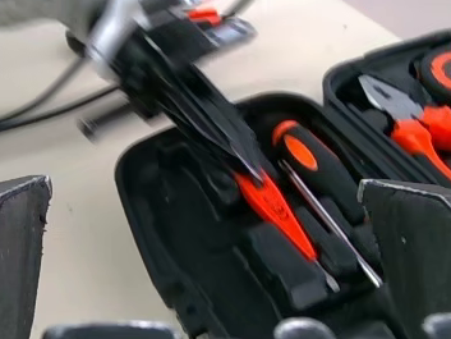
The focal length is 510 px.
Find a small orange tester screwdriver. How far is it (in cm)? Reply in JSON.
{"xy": [275, 211], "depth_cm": 27.2}
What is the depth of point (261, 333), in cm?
24.0
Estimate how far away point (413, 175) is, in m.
0.272
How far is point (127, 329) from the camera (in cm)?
5.1
